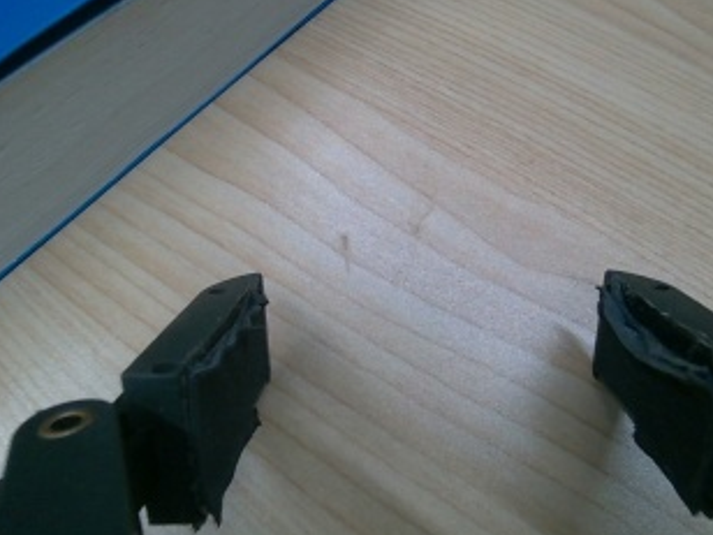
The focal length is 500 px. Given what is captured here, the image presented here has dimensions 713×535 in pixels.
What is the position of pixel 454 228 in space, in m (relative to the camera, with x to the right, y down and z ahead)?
(0.024, -0.009, 0.120)

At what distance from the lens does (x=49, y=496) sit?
5.3cm

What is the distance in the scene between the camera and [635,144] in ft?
0.424

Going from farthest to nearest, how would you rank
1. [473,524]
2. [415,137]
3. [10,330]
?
[415,137]
[10,330]
[473,524]

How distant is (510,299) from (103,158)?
10.2 centimetres

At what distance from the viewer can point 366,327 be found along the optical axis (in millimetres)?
109

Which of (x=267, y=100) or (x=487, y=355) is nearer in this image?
(x=487, y=355)

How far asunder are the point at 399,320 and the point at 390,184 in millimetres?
37

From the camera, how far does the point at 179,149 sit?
0.443 ft

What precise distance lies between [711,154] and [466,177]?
67 mm

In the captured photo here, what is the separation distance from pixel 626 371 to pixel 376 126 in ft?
0.291

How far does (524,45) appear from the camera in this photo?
0.148 meters

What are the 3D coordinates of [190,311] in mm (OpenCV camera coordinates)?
(-26, 7, 80)

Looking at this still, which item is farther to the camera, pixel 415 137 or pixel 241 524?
pixel 415 137

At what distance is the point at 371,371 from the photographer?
0.105m

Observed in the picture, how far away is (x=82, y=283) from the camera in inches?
4.64

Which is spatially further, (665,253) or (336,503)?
(665,253)

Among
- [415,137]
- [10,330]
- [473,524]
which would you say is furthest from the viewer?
[415,137]

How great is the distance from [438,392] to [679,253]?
67mm

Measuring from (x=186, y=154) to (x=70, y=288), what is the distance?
0.043m

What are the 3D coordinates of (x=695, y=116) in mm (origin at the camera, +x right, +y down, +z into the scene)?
(94, -42, 133)

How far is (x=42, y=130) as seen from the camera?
0.109 metres

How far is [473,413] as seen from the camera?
0.100 m
